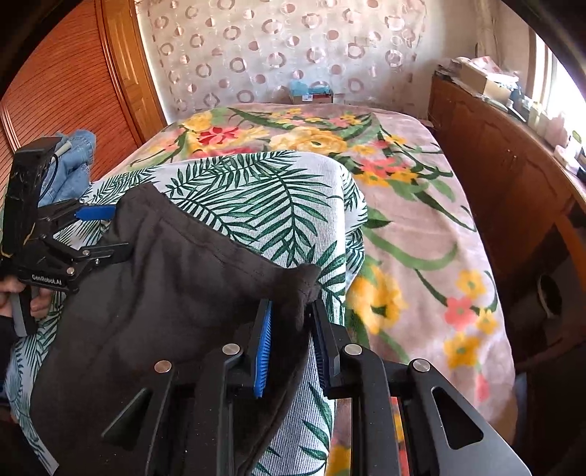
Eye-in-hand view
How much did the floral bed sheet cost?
The photo can't show what the sheet cost, so I can't tell.

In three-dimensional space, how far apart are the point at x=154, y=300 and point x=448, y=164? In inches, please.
~39.4 inches.

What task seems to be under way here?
Someone appears to be using two grippers to handle or fold a dark piece of fabric.

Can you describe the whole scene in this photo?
A dark piece of fabric lies on a bed or padded surface covered with a floral sheet and a white cloth with green palm leaves. Black gripper jaws reach in from the bottom, and a second black gripper held by a hand is at the left. Wooden furniture with items on top stands along the right side, and a patterned curtain or wall covering is at the back.

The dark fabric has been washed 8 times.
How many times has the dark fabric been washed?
It has been washed 8 times.

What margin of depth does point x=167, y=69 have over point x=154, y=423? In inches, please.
~53.5 inches.

